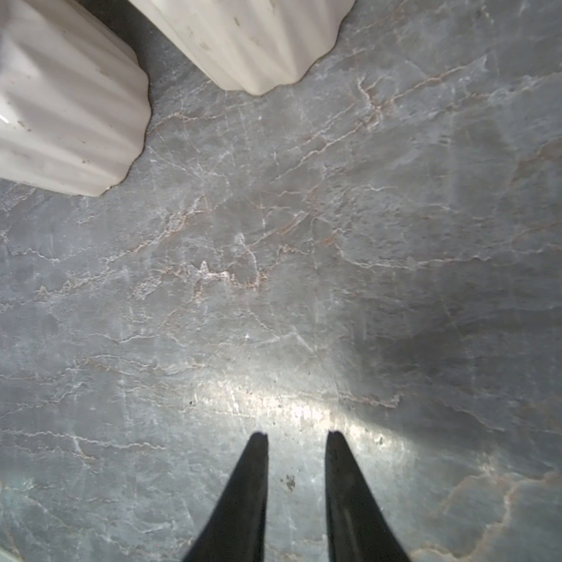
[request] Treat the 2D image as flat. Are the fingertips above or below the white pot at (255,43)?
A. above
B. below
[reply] B
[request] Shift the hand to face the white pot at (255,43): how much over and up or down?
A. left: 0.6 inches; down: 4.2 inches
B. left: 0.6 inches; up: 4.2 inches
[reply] B
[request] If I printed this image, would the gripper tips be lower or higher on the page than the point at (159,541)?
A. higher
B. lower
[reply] A
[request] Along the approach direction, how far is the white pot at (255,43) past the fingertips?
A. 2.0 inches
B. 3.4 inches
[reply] B
